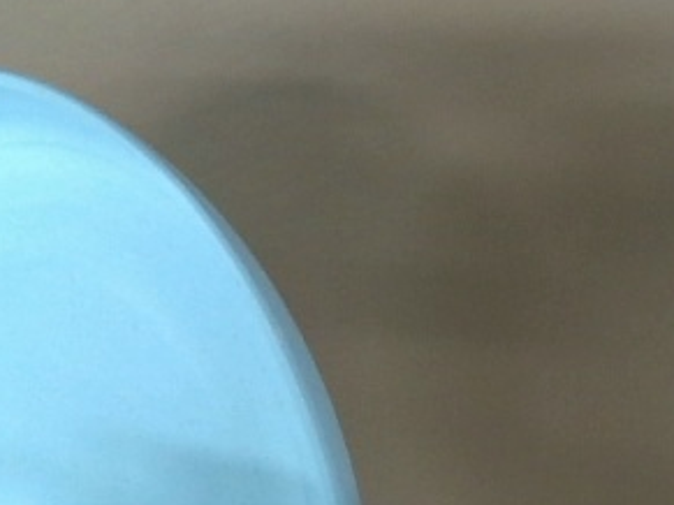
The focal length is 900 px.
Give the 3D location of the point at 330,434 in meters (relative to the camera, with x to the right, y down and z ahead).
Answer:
(-0.001, 0.029, 0.144)

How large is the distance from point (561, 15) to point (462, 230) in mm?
88

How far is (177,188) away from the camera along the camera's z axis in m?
0.146

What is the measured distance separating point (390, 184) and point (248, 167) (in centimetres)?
6.3

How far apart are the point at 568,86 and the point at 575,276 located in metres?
0.069

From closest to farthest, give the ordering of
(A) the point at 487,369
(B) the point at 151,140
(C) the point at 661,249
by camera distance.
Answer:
(C) the point at 661,249 → (A) the point at 487,369 → (B) the point at 151,140

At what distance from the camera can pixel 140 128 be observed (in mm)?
399

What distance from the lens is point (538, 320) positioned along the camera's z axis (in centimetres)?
33.6

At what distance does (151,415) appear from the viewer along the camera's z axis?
18.0 cm

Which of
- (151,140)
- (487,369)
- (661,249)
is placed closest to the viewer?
(661,249)

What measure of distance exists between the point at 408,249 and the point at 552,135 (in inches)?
2.87

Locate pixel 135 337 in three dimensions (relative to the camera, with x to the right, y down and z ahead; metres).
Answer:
(-0.039, 0.016, 0.178)

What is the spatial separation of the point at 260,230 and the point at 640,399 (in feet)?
0.550

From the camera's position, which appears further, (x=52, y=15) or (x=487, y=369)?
(x=52, y=15)

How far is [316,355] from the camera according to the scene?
37.9 cm

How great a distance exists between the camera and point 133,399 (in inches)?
7.15

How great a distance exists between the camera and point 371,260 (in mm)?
360

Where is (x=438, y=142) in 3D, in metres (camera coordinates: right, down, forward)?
(0.039, -0.042, 0.337)

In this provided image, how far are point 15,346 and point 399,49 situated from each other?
7.60 inches

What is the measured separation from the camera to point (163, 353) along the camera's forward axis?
6.88 inches

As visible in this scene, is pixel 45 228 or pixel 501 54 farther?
pixel 501 54

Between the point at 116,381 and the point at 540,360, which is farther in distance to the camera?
the point at 540,360

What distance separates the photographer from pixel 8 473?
206 mm
